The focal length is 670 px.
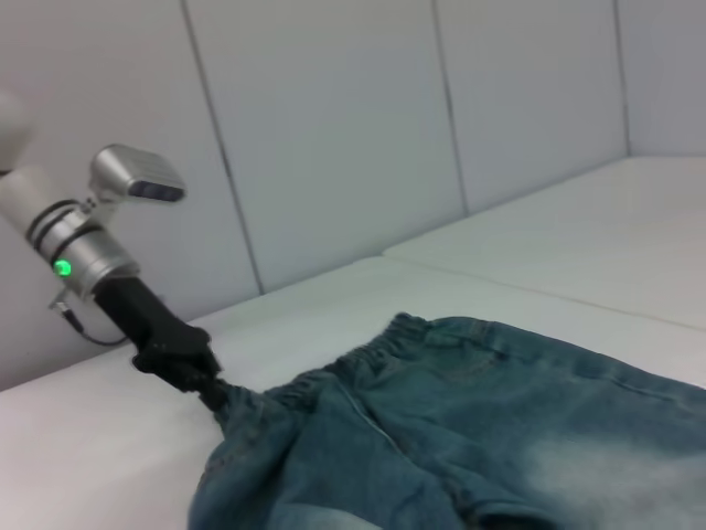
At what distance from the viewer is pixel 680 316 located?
2.041 ft

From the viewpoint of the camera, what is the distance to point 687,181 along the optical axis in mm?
1048

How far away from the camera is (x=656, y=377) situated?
0.520m

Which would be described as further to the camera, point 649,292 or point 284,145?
point 284,145

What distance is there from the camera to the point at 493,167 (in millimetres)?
1171

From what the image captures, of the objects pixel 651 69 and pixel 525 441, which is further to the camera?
pixel 651 69

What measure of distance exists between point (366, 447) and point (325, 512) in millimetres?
85

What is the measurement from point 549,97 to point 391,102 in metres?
0.319

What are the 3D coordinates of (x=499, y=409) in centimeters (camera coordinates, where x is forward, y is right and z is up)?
(52.7, 10.9, -11.2)

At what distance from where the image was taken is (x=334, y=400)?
558 millimetres

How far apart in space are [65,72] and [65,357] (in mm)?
374

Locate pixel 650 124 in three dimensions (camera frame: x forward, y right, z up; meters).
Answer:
(1.236, 0.531, 0.261)

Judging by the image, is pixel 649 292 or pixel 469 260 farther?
pixel 469 260

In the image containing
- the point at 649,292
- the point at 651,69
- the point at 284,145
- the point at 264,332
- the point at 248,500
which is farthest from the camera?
the point at 651,69

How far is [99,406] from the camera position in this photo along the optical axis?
73.4 centimetres

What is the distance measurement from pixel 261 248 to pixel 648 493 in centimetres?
70.4

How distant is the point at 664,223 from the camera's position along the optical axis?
2.917 ft

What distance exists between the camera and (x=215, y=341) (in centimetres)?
85.6

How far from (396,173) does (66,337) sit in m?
0.548

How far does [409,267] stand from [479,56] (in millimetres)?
396

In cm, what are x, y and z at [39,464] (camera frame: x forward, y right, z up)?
(63.5, -30.2, -18.6)

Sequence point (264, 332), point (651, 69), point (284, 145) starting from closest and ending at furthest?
point (264, 332), point (284, 145), point (651, 69)

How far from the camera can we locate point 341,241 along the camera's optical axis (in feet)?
3.504
